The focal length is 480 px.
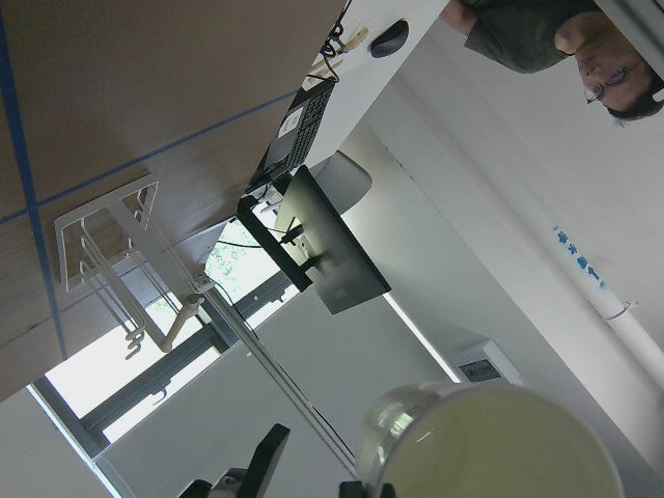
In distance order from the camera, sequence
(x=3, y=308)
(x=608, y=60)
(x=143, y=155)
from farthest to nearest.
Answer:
(x=608, y=60), (x=3, y=308), (x=143, y=155)

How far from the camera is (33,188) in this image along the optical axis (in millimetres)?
471

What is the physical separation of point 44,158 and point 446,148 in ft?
7.303

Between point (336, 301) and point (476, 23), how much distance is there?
96.5 centimetres

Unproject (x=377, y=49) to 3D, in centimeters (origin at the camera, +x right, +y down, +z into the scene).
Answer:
(10.1, -45.9, 109.4)

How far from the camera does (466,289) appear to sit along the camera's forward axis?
2508 mm

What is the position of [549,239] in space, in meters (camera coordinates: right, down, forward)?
(1.076, -0.063, 2.395)

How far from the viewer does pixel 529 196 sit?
7.927 ft

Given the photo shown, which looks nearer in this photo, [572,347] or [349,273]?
[349,273]

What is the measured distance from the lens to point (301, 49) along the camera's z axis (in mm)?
616

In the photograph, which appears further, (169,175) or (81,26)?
(169,175)

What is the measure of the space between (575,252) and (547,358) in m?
0.540

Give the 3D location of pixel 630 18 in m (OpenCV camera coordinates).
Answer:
(0.242, -0.190, 0.390)

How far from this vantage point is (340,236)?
1011mm

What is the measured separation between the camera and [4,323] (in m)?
0.704

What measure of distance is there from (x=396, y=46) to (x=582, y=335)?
190.2cm

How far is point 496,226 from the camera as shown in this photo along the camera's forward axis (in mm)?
2418

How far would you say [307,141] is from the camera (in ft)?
4.369

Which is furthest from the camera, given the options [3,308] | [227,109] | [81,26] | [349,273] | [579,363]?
[579,363]

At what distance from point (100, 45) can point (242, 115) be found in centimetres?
30.0

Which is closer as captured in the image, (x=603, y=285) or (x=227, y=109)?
(x=227, y=109)

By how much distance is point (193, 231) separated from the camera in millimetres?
986

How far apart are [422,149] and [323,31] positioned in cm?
185.7
